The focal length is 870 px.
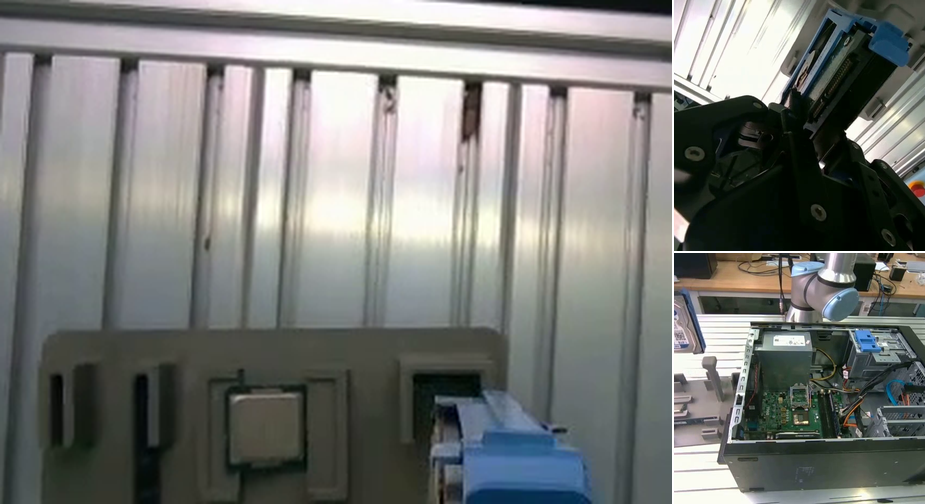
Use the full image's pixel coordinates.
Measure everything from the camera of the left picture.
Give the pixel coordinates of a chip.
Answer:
[266,426]

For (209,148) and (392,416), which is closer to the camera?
(392,416)

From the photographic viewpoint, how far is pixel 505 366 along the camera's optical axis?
38.7 centimetres

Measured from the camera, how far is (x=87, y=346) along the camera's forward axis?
399 millimetres

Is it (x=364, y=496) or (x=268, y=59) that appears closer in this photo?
(x=364, y=496)

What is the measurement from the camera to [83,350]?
398mm

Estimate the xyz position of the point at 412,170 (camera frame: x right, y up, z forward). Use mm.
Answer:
(36, 38, 404)

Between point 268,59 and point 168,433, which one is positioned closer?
point 168,433

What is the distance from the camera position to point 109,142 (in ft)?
1.373

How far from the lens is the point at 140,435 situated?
374 mm

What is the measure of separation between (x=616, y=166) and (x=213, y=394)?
21.1 centimetres

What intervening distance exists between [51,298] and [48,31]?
0.124 metres

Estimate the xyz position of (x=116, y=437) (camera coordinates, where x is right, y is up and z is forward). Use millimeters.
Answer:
(-97, -83, 394)

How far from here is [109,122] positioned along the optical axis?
16.50 inches

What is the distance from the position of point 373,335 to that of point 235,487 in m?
0.089

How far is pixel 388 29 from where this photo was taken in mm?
413

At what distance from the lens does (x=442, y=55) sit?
40.7 cm

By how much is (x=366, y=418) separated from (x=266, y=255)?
0.289 feet
